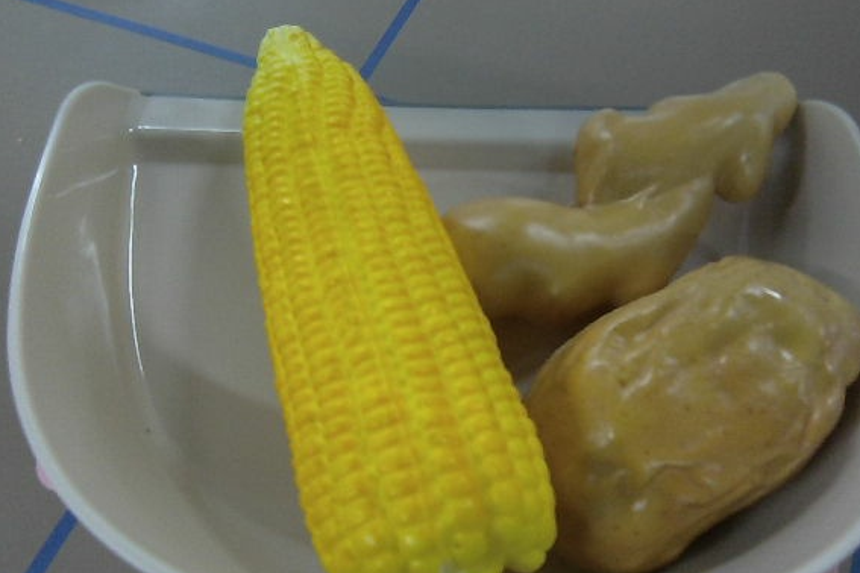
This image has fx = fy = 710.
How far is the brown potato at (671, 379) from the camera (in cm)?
16.2
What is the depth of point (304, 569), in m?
0.177
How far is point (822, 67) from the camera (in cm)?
52.9
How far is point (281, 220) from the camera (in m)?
0.174
